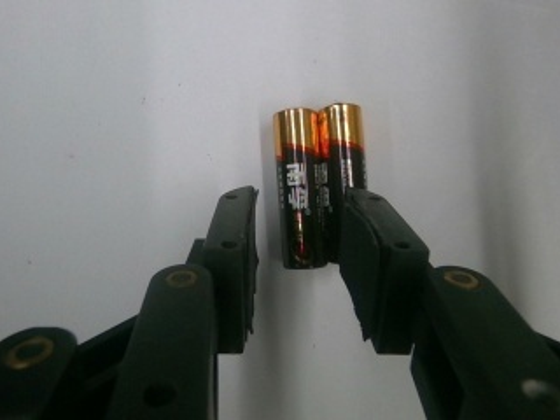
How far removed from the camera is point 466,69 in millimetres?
135

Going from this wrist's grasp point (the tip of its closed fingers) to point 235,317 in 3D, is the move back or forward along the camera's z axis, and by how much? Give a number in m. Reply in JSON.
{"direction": "back", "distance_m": 0.036}

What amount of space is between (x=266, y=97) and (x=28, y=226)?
0.297ft

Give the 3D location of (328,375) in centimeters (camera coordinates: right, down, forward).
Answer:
(1.6, 5.6, 12.9)

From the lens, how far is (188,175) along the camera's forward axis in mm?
127

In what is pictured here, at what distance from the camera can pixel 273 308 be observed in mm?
128

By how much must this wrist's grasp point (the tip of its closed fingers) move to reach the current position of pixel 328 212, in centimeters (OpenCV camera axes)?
(0.9, -0.6, 0.6)

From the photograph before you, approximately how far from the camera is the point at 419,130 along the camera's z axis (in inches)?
5.25

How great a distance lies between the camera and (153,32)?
0.128 meters

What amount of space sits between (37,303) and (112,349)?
0.260 ft

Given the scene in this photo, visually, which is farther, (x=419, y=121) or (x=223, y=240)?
(x=419, y=121)

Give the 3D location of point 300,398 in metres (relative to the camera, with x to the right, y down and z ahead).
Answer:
(0.007, 0.063, 0.128)

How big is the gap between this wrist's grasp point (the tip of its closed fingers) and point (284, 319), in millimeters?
34

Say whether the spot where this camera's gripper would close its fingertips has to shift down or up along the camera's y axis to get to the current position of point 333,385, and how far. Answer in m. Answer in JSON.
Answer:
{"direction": "down", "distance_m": 0.053}

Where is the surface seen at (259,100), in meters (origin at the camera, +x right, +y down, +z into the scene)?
(-0.007, -0.037, 0.129)

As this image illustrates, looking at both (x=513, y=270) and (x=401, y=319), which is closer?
(x=401, y=319)

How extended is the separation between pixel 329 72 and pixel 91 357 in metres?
0.112

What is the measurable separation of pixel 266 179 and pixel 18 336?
8.6 centimetres

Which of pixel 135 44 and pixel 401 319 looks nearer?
pixel 401 319

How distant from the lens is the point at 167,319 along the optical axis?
6.0 cm

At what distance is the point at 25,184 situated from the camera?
0.124m

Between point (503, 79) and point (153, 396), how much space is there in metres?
0.147

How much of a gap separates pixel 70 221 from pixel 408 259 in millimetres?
108

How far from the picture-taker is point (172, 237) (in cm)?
12.6

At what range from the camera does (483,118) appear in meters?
0.135
